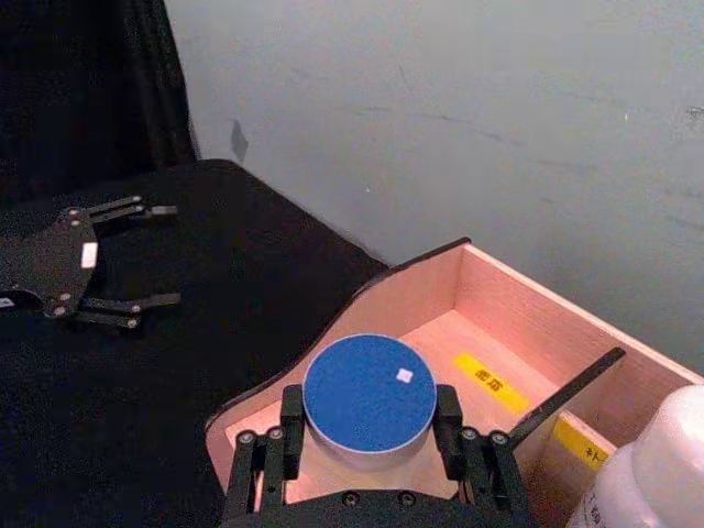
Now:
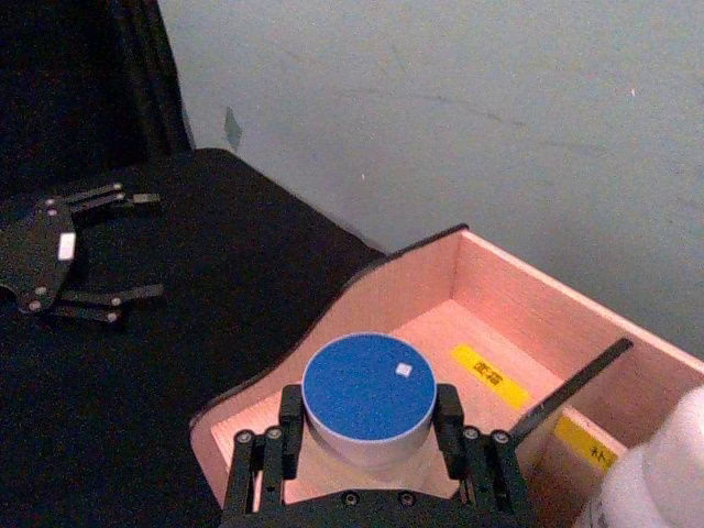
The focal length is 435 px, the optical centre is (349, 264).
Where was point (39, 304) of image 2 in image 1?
[63, 309]
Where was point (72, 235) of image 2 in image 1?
[94, 245]
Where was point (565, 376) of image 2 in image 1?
[562, 383]
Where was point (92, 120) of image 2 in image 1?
[102, 130]
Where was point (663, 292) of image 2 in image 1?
[655, 304]
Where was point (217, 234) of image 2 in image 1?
[225, 244]
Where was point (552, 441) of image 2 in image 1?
[550, 444]
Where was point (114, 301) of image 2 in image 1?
[134, 309]
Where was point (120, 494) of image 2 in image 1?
[135, 494]
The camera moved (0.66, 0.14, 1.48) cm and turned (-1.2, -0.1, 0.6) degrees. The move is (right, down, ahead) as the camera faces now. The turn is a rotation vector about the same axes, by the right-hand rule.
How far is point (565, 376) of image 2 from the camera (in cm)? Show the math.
Match in image 1: (562, 383)
Lens distortion: small
With the camera's turn undone = (562, 383) rotated by (1.2, 0.1, -0.6) degrees = (563, 371)
Parallax in y = 371 − 376 = -5 px, too small to triangulate
Depth ≈ 23.4 cm
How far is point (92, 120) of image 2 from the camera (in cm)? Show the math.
Match in image 1: (102, 130)
Lens distortion: small
With the camera's turn undone = (102, 130) rotated by (1.2, 0.1, -0.6) degrees = (100, 123)
Parallax in x = 100 − 92 = 8 px, too small to triangulate
Depth ≈ 79.0 cm
